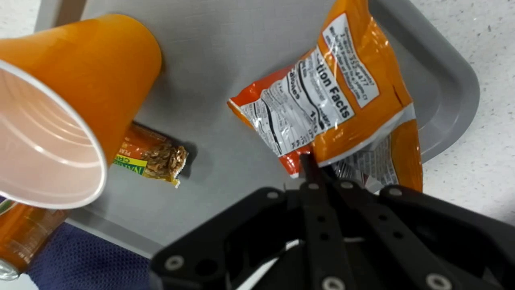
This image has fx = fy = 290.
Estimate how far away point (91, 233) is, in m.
0.382
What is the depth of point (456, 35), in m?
0.198
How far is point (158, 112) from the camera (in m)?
0.264
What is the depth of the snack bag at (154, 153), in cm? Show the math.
Actual span ~ 4.1 cm
Endpoints: (145, 176), (162, 135)
Apparent span = sqrt((162 - 145)**2 + (176 - 135)**2) = 44 px
Depth = focal length * actual span / apparent span = 290 * 4.1 / 44 = 27.0 cm
